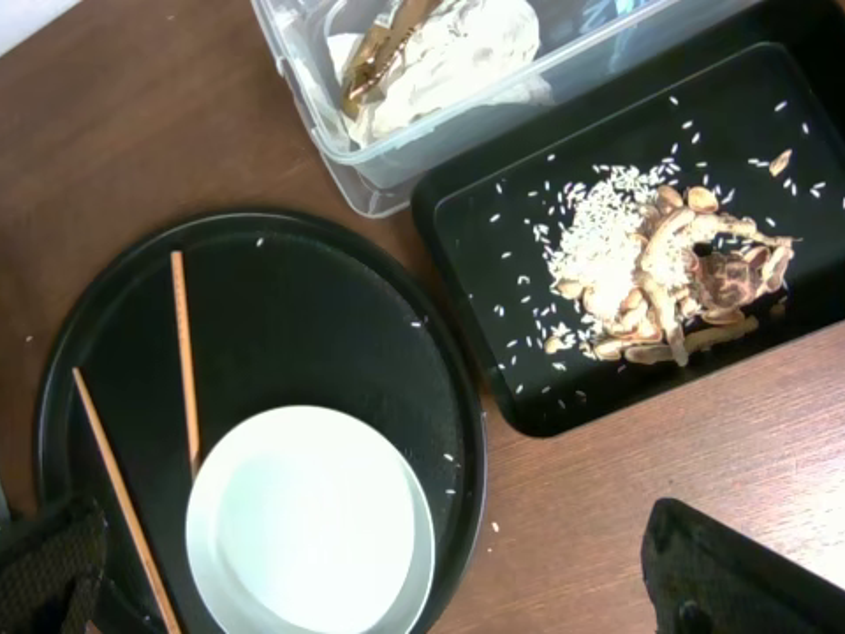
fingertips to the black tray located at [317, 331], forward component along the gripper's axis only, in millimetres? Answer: 311 mm
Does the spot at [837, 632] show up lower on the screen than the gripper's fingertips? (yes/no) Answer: Yes
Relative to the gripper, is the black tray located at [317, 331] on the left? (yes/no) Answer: Yes
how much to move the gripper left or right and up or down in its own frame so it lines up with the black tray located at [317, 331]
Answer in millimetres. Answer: Left by 41 mm, then down by 117 mm
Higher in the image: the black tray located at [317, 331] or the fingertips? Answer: The black tray located at [317, 331]
